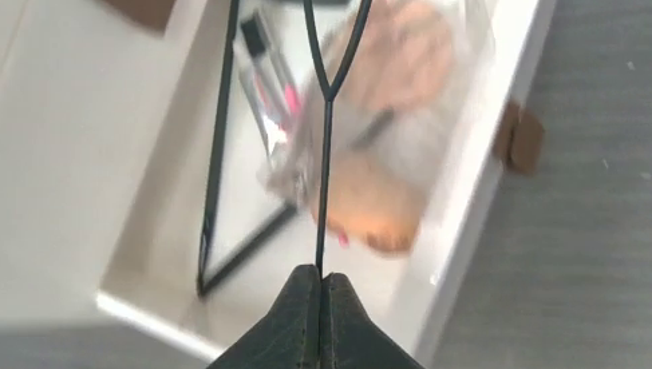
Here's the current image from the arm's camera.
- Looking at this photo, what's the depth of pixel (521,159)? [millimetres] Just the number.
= 223
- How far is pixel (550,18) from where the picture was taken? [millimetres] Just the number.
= 345
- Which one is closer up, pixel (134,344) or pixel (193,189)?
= pixel (193,189)
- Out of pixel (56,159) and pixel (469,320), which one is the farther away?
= pixel (469,320)
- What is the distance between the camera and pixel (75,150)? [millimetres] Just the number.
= 211
